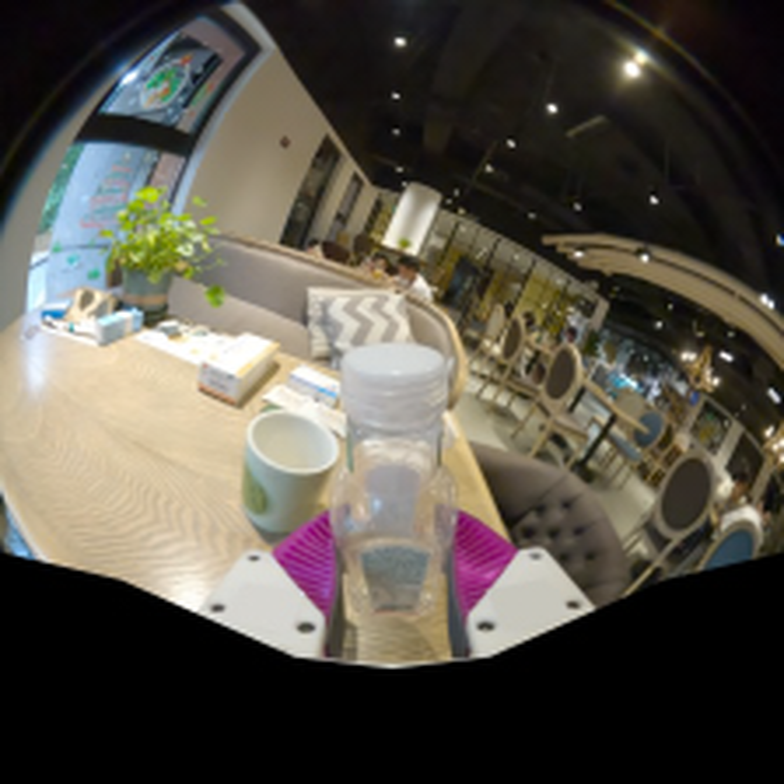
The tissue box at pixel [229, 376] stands 5 cm high.
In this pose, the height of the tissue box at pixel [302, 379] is 3 cm.
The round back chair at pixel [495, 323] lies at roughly 382 cm from the camera.
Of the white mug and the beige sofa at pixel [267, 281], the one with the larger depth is the beige sofa.
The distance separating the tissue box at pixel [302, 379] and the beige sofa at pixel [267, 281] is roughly 112 cm.
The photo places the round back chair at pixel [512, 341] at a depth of 280 cm.
